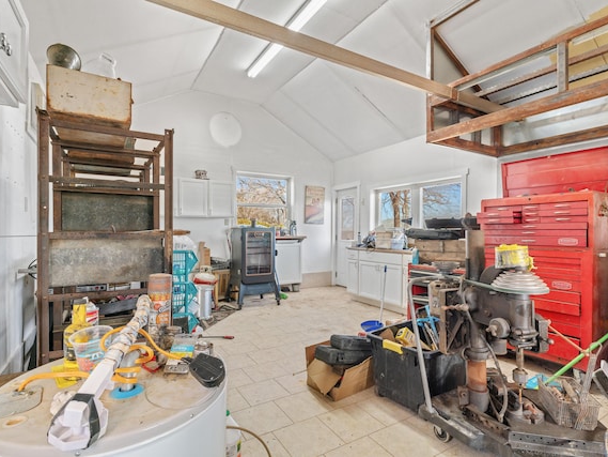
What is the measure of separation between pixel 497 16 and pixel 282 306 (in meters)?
4.44

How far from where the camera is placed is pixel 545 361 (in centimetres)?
287

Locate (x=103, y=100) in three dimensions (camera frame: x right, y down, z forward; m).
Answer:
(-1.14, -0.73, 1.81)

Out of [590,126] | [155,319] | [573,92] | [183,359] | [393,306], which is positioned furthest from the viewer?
[393,306]

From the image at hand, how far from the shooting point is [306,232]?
21.7 feet

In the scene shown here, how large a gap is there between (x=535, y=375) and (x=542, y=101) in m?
2.14

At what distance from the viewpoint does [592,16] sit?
8.63 feet

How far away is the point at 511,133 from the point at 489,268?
2.80 m

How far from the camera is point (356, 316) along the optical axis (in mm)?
4451

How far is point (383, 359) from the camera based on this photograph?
2.25m

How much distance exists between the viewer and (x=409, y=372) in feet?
6.82

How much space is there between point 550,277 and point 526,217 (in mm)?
567

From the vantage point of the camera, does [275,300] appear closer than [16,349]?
No

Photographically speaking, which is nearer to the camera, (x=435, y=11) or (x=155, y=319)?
(x=155, y=319)

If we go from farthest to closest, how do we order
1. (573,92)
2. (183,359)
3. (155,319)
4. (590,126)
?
(590,126) → (573,92) → (155,319) → (183,359)

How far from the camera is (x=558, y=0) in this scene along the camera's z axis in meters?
2.64

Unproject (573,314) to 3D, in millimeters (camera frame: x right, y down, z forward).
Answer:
(2223, 705, 2547)

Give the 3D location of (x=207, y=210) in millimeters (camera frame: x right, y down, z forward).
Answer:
(-1656, -313, 5459)

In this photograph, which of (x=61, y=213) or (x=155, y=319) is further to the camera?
(x=61, y=213)

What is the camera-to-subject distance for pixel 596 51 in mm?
2395

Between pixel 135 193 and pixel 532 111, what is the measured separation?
3.28 meters

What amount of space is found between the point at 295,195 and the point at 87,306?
5339 millimetres

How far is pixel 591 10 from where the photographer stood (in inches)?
103
